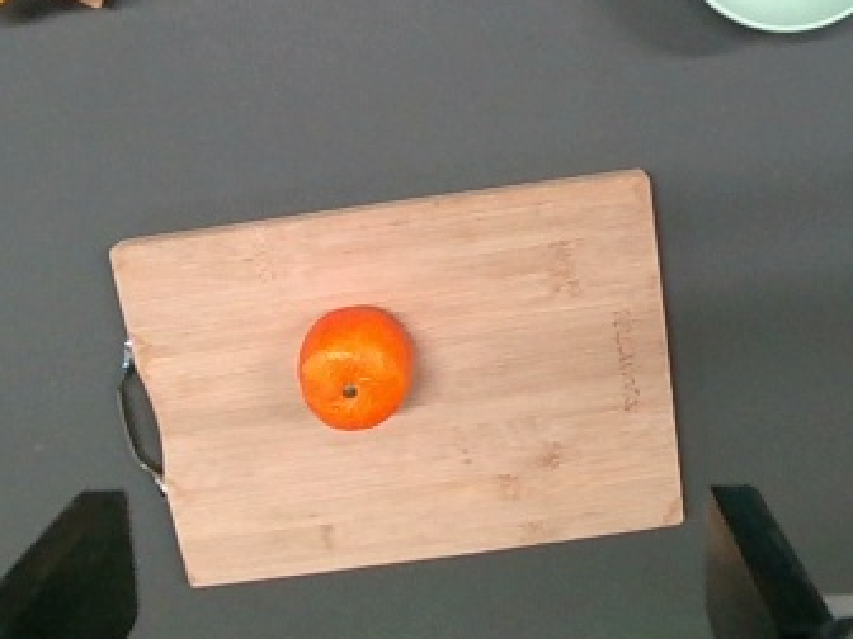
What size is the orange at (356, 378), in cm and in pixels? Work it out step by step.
True size ~ 7.3 cm
Edge pixels: (356, 305), (356, 429)
Size in the image = 429 - 305 = 124 px
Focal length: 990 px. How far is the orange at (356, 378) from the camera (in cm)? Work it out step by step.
Depth = focal length * true size / size in the image = 990 * 7.3 / 124 = 58.3 cm
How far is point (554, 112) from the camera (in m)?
0.59
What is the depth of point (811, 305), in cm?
61.9
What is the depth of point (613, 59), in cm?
58.5
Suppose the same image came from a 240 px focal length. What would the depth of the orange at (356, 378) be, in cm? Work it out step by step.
Depth = focal length * true size / size in the image = 240 * 7.3 / 124 = 14.1 cm
